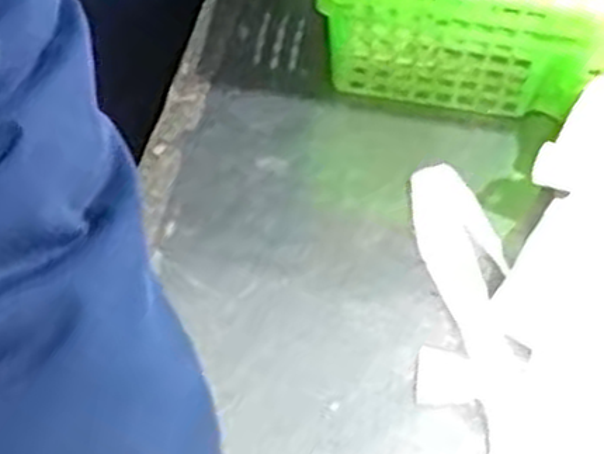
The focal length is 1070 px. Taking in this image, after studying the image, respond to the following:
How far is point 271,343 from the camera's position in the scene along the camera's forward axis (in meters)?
0.61

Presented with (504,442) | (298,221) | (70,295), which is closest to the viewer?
(70,295)

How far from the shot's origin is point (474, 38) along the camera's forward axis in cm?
67.8

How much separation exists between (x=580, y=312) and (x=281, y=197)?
195 mm

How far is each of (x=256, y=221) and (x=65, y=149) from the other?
0.31 m

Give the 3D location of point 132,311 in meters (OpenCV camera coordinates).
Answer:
(-0.054, 0.027, 0.343)

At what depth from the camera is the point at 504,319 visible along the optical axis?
0.63m

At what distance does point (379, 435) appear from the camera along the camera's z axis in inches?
23.28

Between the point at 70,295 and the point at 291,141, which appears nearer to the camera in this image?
the point at 70,295

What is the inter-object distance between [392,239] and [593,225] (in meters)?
0.12

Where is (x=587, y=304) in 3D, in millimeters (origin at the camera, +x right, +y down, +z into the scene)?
(168, 45, 638)

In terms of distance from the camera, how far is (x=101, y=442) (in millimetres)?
334

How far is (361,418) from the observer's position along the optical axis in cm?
59.5

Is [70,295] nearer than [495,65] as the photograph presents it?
Yes

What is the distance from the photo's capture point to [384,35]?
27.32 inches

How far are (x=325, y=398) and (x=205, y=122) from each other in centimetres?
22.1

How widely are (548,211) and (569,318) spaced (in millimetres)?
72

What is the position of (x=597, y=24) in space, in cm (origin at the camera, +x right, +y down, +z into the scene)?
(17.8, -12.2, 64.9)

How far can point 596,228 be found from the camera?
2.163 feet

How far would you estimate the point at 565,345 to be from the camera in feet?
2.04

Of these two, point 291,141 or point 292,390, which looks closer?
point 292,390

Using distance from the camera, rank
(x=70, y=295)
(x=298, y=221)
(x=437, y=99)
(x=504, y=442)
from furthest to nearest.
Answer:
(x=437, y=99), (x=298, y=221), (x=504, y=442), (x=70, y=295)

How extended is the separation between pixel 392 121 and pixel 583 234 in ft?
0.52
